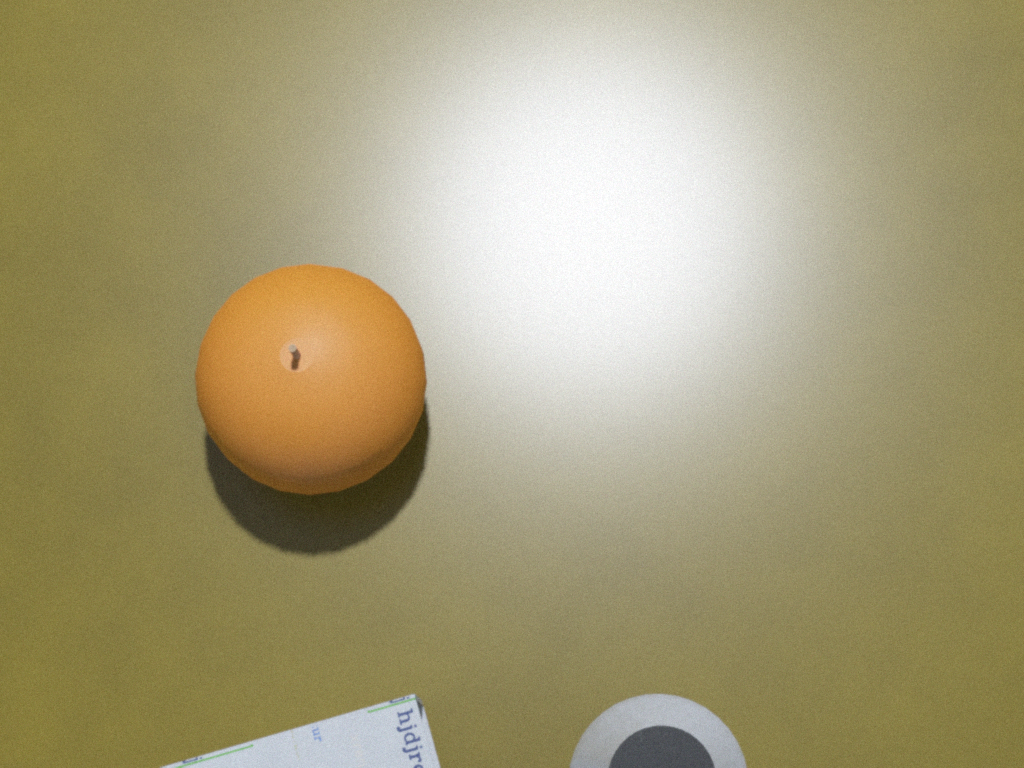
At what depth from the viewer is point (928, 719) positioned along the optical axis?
716mm

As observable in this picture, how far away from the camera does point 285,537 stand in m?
0.737

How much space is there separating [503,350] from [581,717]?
0.129 metres

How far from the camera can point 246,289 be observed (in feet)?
2.294

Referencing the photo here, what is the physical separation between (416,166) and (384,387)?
0.362 feet

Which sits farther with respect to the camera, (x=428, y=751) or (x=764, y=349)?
(x=764, y=349)

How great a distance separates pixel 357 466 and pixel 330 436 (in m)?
0.017

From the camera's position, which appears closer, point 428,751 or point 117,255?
point 428,751

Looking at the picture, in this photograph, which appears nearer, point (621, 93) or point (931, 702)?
point (931, 702)

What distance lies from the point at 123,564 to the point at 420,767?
0.424 feet

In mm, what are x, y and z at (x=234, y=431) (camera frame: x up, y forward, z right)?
(-15, 687, -88)

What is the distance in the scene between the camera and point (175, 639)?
28.80 inches

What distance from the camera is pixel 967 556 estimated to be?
72.7 centimetres

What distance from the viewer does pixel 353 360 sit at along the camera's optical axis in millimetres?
681

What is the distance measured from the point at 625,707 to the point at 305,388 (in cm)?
14.3

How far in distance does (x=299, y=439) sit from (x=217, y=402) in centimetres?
3.0

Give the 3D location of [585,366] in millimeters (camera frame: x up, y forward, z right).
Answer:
(6, 746, 25)

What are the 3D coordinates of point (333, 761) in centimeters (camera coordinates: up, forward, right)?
(-12.1, 69.1, -5.7)

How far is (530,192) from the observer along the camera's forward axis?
760 mm

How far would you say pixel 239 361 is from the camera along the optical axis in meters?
0.683

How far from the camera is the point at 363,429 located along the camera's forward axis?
68.5cm
